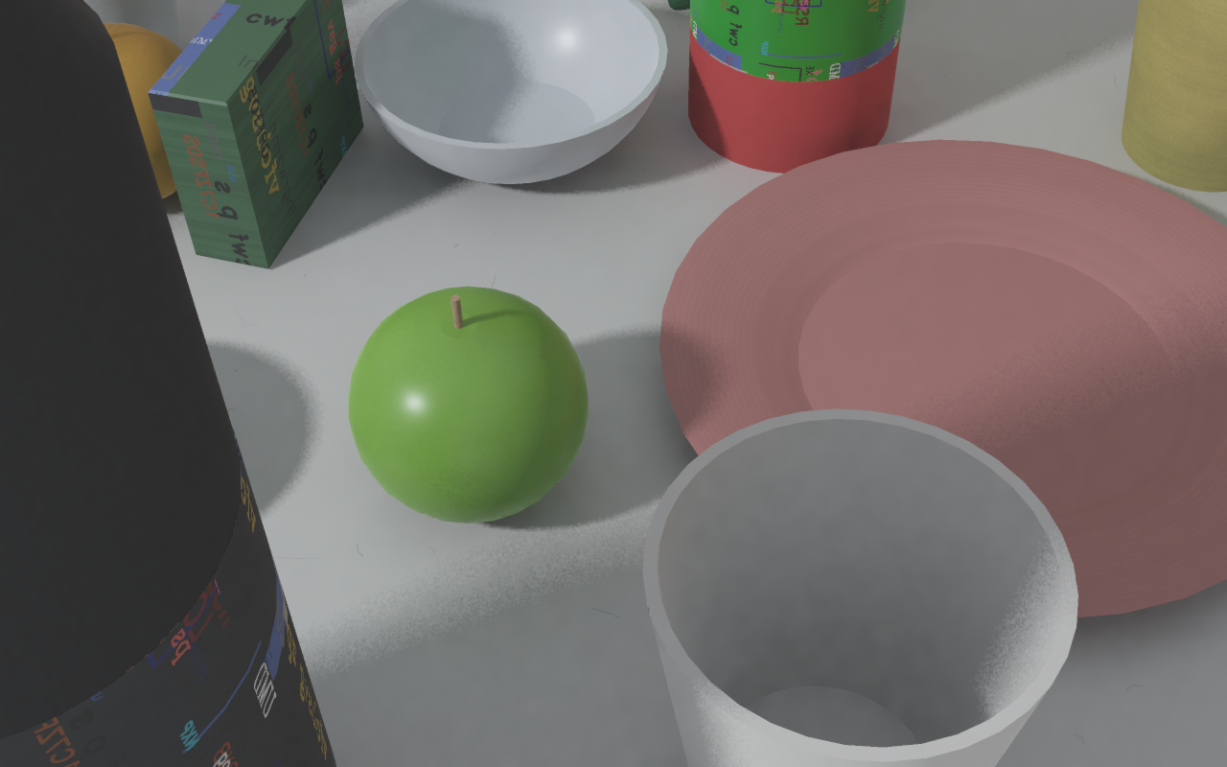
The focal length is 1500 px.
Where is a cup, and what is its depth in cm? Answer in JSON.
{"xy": [855, 596], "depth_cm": 36.9}
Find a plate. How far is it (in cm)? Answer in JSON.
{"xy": [984, 337], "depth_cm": 47.8}
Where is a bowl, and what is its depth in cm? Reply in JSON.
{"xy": [511, 81], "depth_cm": 57.8}
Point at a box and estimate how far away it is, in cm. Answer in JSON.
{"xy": [257, 122], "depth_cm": 48.3}
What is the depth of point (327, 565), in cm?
42.7
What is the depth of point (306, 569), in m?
0.43
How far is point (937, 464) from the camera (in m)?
0.34
